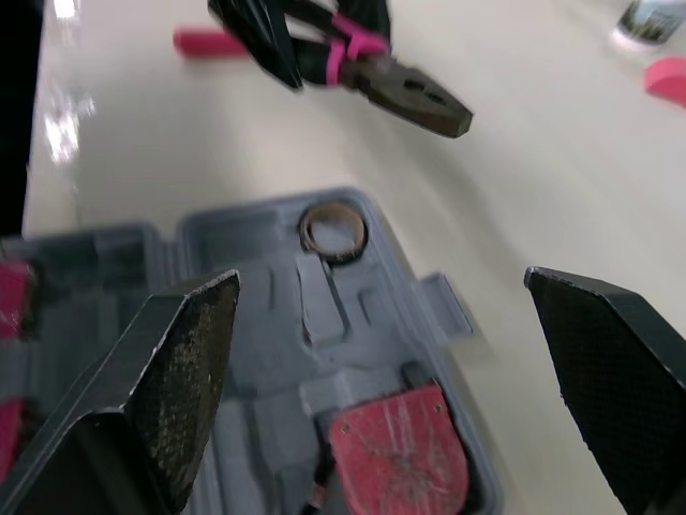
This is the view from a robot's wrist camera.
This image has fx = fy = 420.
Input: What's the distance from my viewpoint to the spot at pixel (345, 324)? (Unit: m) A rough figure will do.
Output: approximately 0.23 m
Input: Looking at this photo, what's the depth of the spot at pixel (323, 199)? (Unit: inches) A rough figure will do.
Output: approximately 11 in
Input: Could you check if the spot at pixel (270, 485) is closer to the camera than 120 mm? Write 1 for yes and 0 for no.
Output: 0
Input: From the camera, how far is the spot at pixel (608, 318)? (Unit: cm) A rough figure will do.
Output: approximately 7 cm
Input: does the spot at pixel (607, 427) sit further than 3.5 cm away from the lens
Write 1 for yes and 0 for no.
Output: 1
